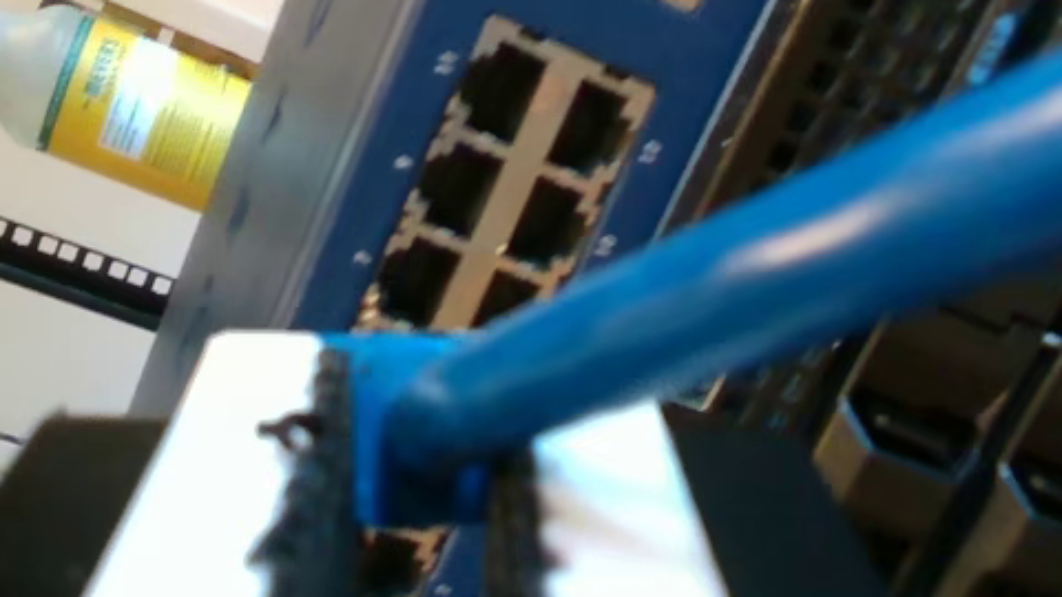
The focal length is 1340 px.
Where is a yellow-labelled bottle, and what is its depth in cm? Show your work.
Position in the image: (80, 89)
Endpoints: (13, 136), (62, 5)
Span in the image = √((62 − 13)² + (136 − 5)²) = 140 px
True span ≈ 6.7 cm
Distance = focal length × true span / span in the image = 1340 × 6.7 / 140 = 64.1 cm
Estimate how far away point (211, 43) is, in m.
2.911
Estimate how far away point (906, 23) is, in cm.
18.0
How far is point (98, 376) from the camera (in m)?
3.051
